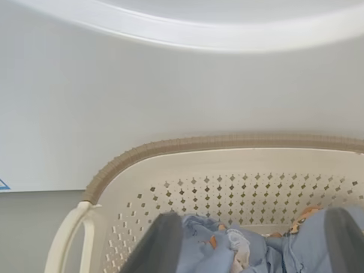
Question: What's the distance from my viewpoint to the spot at pixel (229, 235)? A rough figure will do.
Answer: 31 cm

Question: Is the spot at pixel (17, 18) nearer the camera than the basket @ (249, 148), or is it the reverse?
Answer: The spot at pixel (17, 18)

Question: So how much further back is the spot at pixel (13, 235) than the spot at pixel (40, 97), then? A rough figure will do.
Answer: 12 cm

